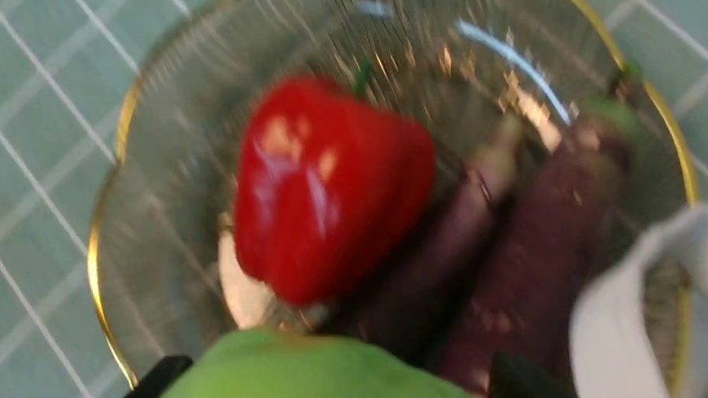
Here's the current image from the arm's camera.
3D dist the surface at [361, 311] to the surface at [470, 141]:
10 cm
direct distance the surface at [590, 130]–the surface at [521, 88]:
5 cm
depth to the surface at [590, 130]:
27 cm
the surface at [521, 88] distance from lens:
31 cm
sensor-to-surface at [490, 246] distance:
27 cm
the surface at [361, 311] distance from lens:
27 cm
